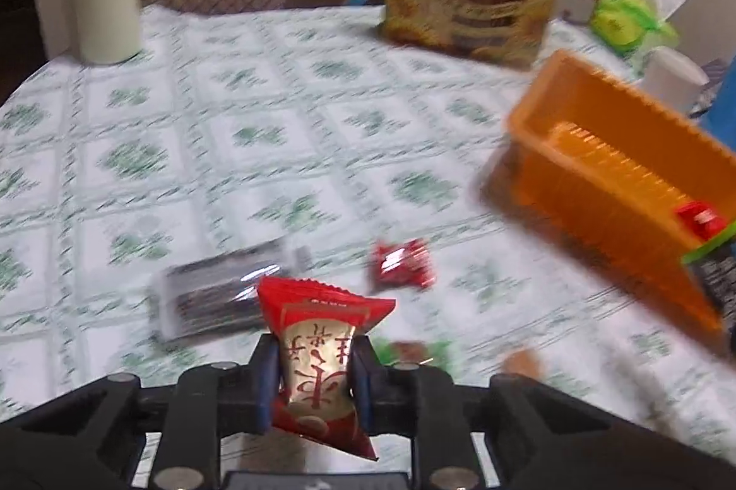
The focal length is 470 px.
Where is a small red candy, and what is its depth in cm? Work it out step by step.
Location: (397, 265)
Endpoints: (403, 244), (403, 285)
Size in pixels = 285 - 244 = 41 px
Actual size ≈ 2.5 cm
Depth = focal length × actual size / size in pixels = 470 × 2.5 / 41 = 28.7 cm
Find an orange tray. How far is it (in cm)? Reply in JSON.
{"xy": [605, 160], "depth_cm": 39.6}
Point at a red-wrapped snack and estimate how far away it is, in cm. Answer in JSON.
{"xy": [317, 320], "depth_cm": 14.8}
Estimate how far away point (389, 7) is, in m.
0.471
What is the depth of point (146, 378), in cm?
22.4
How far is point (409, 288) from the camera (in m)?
0.278
